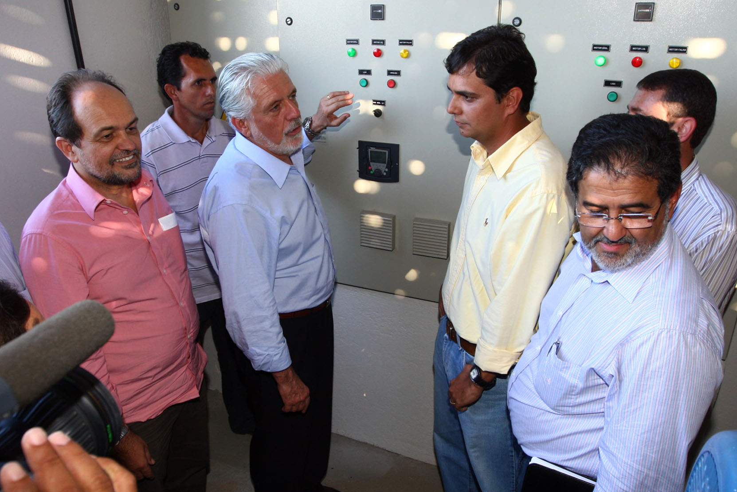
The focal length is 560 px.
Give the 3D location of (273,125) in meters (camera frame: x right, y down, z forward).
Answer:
(-0.32, -0.40, 1.88)

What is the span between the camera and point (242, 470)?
2.62 m

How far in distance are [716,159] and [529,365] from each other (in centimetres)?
94

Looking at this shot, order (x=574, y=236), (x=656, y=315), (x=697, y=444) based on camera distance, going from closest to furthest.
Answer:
(x=656, y=315) < (x=574, y=236) < (x=697, y=444)

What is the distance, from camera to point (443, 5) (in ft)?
6.52

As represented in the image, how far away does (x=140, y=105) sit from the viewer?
9.06ft

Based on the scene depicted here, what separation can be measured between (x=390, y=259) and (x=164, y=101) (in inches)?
58.5

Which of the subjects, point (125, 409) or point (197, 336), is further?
point (197, 336)

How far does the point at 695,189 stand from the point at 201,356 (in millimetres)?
1675

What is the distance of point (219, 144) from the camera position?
2.49 m

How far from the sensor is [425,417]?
8.47 ft

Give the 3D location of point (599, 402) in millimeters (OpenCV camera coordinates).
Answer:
(503, 343, 1239)

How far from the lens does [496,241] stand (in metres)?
1.59

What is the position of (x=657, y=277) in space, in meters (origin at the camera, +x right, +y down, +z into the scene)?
(0.58, 0.07, 1.16)

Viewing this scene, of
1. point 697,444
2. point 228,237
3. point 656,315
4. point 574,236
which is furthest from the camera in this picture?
point 697,444

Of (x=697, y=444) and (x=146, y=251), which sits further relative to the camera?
(x=697, y=444)

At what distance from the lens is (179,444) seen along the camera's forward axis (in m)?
1.97

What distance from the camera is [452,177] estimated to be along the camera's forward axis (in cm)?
215

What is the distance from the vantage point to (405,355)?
8.31 ft

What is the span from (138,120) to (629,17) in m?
2.20

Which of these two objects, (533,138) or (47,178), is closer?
(533,138)

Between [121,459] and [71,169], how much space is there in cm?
88

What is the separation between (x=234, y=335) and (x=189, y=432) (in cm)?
45
